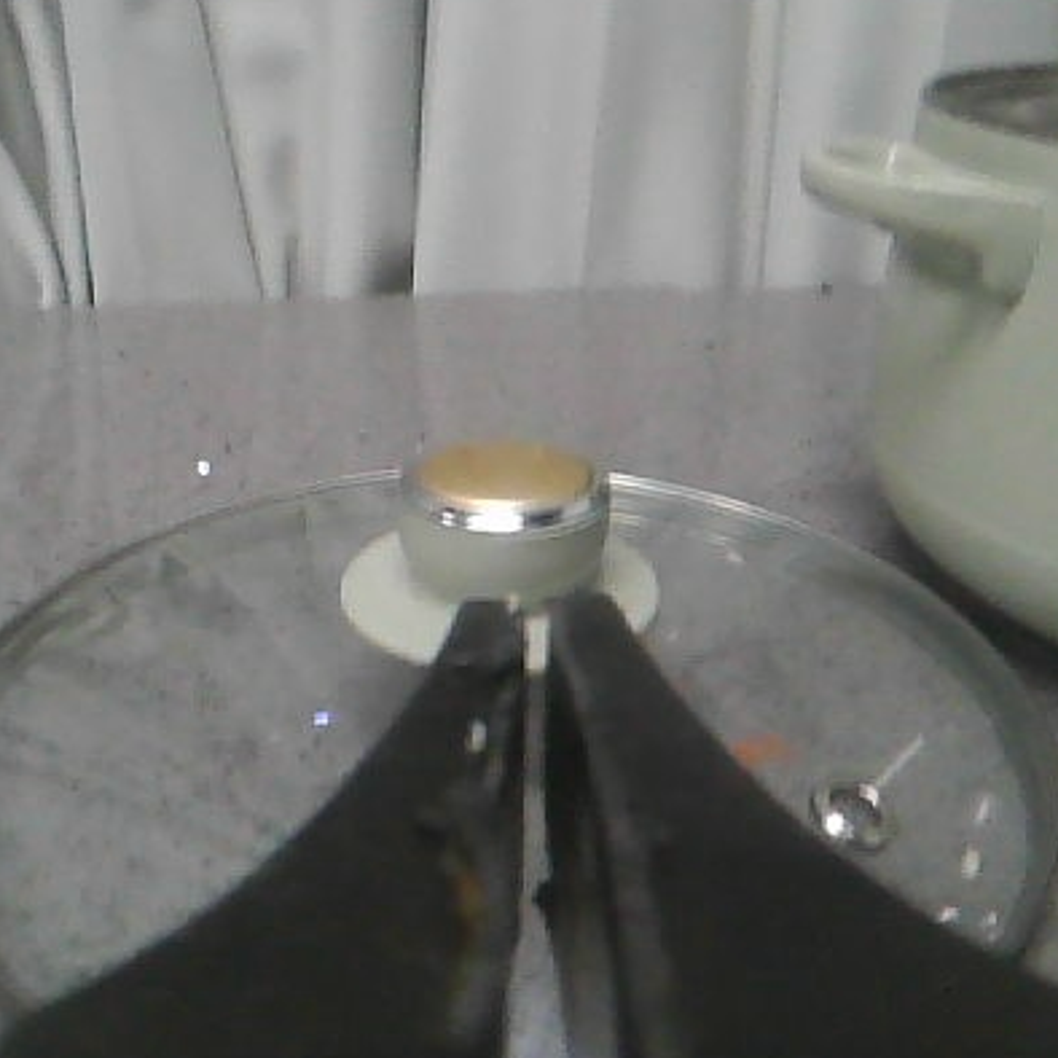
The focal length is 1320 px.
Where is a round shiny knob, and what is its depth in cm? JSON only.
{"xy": [506, 519], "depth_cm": 26.7}
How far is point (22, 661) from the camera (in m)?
0.33
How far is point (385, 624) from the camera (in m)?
0.28
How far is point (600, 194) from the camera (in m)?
0.66
